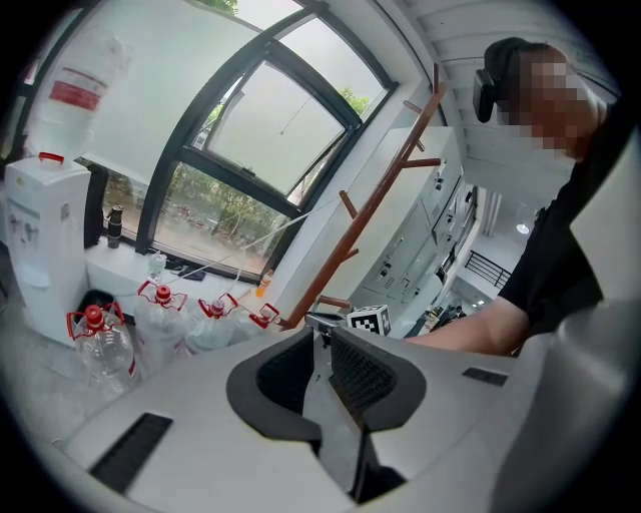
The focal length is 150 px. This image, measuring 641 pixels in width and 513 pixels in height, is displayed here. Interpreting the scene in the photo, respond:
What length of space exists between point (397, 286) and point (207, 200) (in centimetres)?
143.5

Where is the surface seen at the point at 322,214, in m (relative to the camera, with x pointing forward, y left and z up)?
(1.044, 0.007, 0.283)

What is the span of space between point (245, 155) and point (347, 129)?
871 millimetres

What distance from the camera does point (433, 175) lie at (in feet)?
1.87

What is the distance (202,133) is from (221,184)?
1.622 feet

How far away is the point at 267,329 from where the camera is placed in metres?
0.83

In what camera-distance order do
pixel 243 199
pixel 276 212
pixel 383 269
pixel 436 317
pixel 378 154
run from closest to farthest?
pixel 383 269, pixel 378 154, pixel 243 199, pixel 276 212, pixel 436 317

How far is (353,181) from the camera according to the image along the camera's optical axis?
36.46 inches

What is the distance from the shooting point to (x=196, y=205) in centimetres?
88.9

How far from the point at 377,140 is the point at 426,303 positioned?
5.364 feet

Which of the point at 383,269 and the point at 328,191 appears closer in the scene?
the point at 383,269

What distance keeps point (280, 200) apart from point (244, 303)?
80.2 cm

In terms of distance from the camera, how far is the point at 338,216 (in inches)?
35.94

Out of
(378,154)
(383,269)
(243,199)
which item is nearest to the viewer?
(383,269)

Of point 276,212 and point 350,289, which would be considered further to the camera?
point 276,212

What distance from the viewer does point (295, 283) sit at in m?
0.99

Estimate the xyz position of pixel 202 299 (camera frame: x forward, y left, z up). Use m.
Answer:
(0.795, 0.767, -0.283)

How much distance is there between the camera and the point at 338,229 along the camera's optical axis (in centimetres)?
87.3

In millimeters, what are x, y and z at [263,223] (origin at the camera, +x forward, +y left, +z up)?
(1202, 495, 260)

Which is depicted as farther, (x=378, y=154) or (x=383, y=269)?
(x=378, y=154)

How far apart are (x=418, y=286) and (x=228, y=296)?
1387 millimetres

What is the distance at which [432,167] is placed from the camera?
0.55 meters

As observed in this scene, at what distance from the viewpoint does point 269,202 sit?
1.04 m
